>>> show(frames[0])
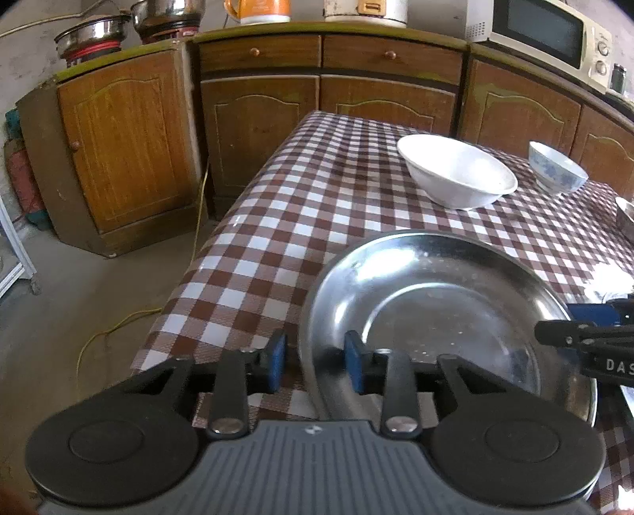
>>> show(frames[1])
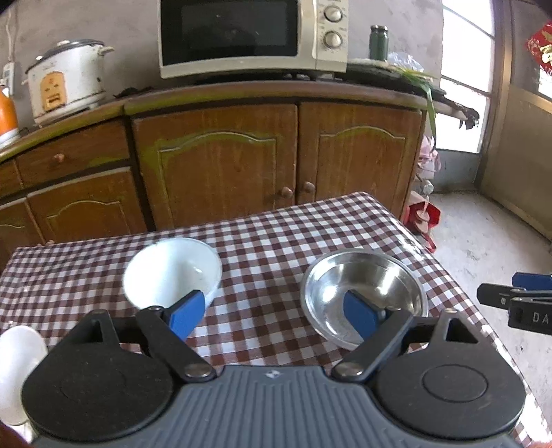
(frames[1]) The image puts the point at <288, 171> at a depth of 60.5 cm.
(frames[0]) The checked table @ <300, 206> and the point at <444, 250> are 14.1 cm apart.
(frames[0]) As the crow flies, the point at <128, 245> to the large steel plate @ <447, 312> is 104.3 cm.
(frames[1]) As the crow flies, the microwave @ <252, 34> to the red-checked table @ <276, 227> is 45.0 cm.
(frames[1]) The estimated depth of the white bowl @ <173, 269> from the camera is 34.6 cm.
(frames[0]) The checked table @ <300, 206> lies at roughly 28.5 cm from the camera.
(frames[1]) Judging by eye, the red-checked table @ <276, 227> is 47.8 cm from the camera.
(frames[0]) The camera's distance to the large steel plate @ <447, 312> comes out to 20.0 cm.
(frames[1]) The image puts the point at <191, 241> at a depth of 34.3 cm.
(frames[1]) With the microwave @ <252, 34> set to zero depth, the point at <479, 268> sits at 51.6 cm.
